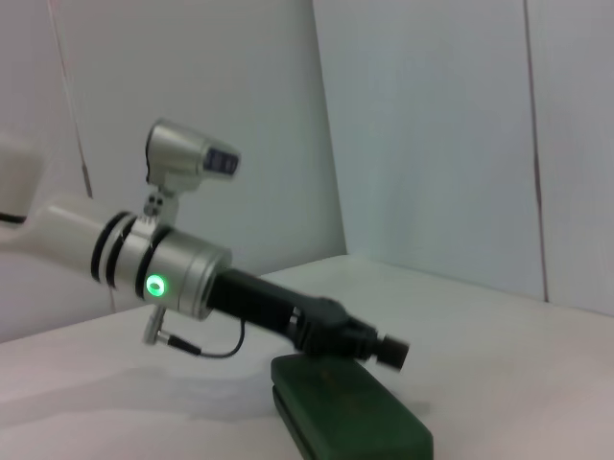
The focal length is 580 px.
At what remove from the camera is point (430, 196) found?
2.455 feet

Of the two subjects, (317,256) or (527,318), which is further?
(317,256)

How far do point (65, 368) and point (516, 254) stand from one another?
19.60 inches

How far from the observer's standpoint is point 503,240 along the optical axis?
2.142 feet

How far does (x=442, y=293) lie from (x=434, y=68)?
269 mm

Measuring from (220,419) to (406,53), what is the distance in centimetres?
49.3

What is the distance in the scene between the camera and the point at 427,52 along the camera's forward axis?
2.278 ft

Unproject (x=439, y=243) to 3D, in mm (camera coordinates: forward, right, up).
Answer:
(752, 164, -16)

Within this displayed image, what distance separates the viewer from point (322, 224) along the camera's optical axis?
0.97m

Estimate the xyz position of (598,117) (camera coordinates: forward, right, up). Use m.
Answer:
(0.518, 0.251, 0.101)

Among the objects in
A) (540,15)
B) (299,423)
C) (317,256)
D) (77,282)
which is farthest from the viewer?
(317,256)

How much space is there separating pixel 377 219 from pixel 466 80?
10.92 inches

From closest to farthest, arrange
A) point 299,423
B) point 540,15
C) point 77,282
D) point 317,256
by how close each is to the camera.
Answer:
point 299,423 < point 540,15 < point 77,282 < point 317,256

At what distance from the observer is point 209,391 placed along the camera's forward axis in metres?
0.52

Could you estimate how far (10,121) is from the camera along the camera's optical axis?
712 millimetres

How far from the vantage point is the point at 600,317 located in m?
0.56

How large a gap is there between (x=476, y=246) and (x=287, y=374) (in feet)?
1.11

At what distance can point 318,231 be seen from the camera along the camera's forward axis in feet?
3.18

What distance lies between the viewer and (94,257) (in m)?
0.40

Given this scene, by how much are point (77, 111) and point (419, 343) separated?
0.52 metres

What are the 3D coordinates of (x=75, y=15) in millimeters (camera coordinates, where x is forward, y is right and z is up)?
(733, -297, 270)

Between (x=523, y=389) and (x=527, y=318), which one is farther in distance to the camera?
(x=527, y=318)

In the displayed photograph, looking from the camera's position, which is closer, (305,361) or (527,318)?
(305,361)
